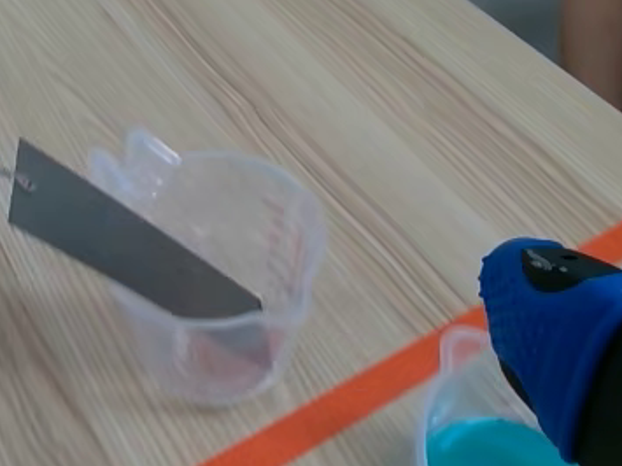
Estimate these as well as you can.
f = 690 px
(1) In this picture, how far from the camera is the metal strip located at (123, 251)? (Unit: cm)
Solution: 26.8 cm.
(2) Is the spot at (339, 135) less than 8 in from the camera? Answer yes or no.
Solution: No.
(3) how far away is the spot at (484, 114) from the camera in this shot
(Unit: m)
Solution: 0.471 m.
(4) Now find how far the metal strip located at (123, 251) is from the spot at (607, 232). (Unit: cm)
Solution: 28.8 cm.
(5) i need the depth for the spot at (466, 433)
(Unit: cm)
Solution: 29.1 cm.
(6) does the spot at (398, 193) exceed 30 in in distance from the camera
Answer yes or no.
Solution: No.
